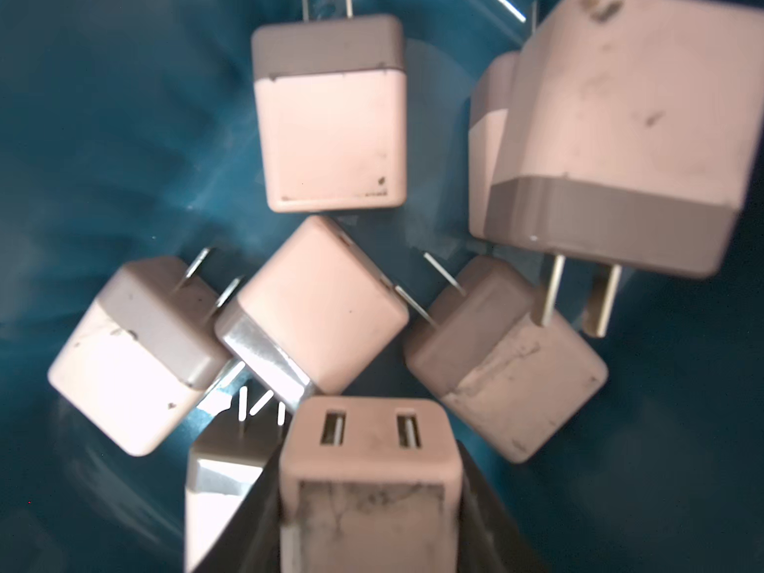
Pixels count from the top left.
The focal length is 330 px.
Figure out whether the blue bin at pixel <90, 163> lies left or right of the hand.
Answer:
From what I can see, left.
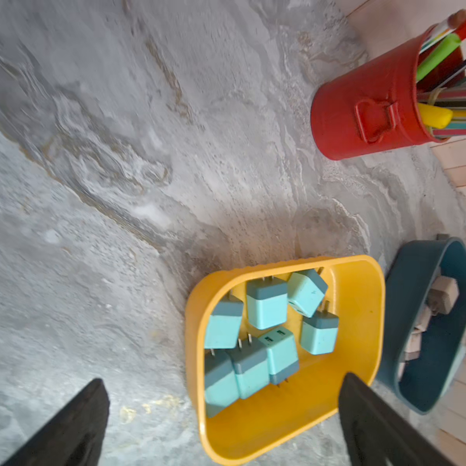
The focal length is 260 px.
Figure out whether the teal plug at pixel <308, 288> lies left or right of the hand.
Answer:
From what I can see, right.
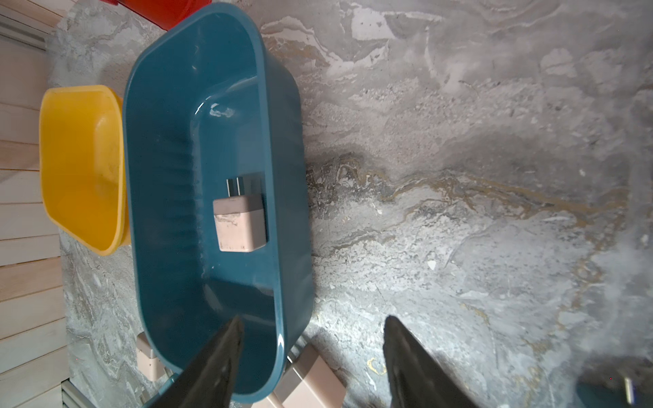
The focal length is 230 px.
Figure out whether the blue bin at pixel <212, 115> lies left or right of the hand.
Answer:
From what I can see, left.
